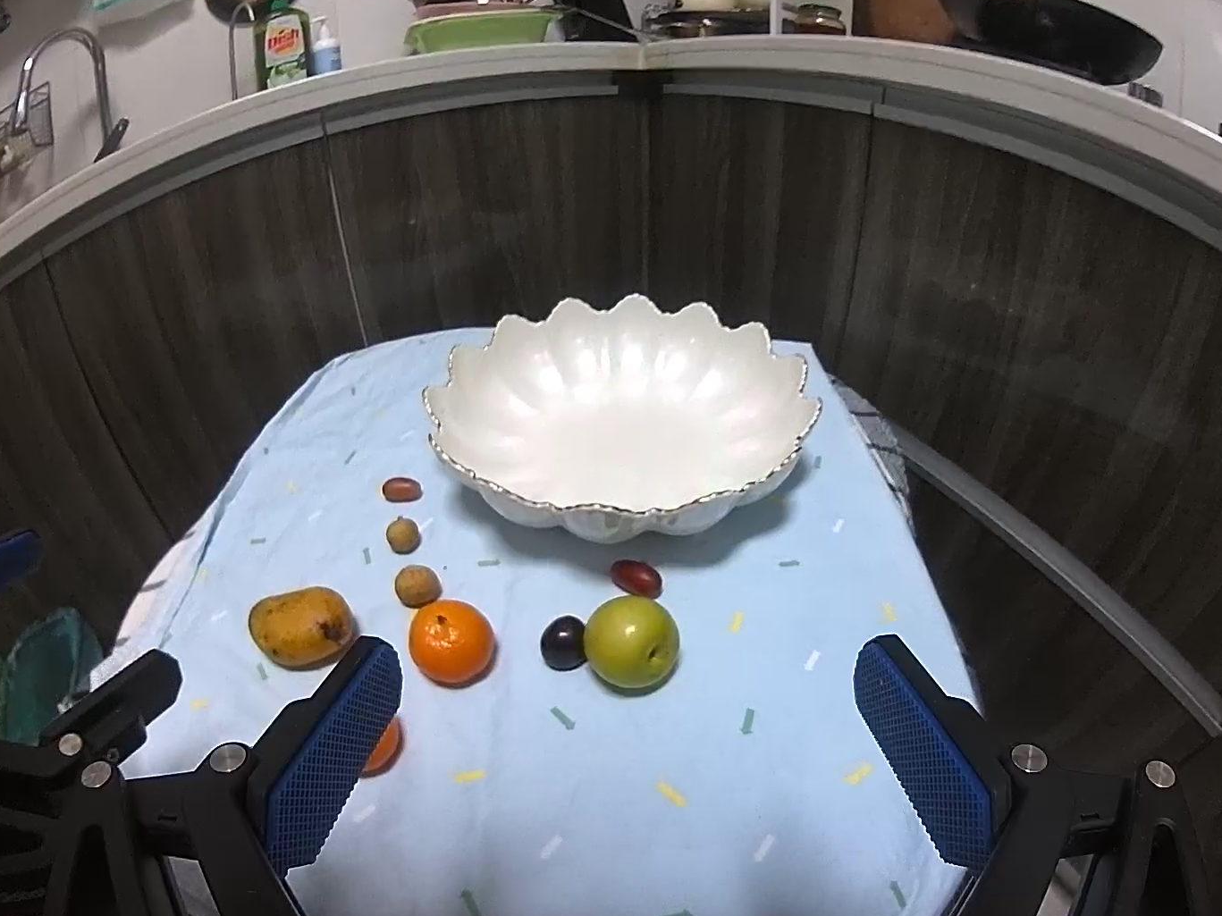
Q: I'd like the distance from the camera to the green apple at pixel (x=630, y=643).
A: 25.7 centimeters
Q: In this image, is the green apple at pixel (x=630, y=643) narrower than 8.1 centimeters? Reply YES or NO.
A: YES
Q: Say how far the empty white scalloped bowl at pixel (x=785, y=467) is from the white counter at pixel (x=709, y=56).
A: 52.3 centimeters
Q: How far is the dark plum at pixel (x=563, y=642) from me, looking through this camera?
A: 28.0 centimeters
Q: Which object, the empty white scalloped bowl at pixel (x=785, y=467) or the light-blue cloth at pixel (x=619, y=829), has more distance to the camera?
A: The empty white scalloped bowl
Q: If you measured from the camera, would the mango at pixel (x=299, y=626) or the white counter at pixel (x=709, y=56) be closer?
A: The mango
